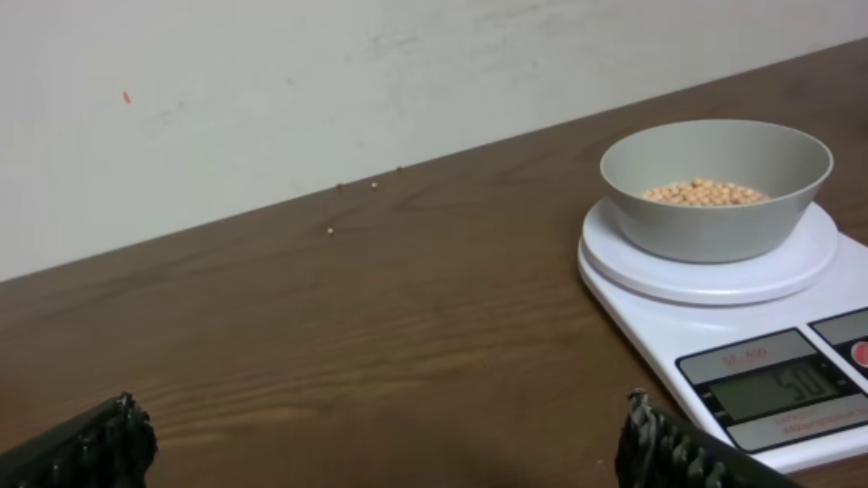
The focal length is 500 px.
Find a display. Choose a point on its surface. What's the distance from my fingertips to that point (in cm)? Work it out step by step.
Where the fingertips would meet: pixel (383, 433), depth: about 9.5 cm
Display: pixel (776, 388), depth: about 23.7 cm
Forward = object depth - fingertip depth = 23.7 - 9.5 = 14.2 cm
Right of the fingertips: about 18.7 cm
Down from the fingertips: about 3.0 cm
Total distance = sqrt(forward^2 + right^2 + down^2) = sqrt(14.2^2 + 18.7^2 + 3.0^2) = 23.7 cm
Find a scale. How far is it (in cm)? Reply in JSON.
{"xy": [751, 330], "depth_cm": 26.3}
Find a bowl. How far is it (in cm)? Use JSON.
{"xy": [762, 156], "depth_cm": 31.9}
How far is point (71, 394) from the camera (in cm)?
39.5
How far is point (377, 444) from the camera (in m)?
0.287
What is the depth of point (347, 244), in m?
0.490
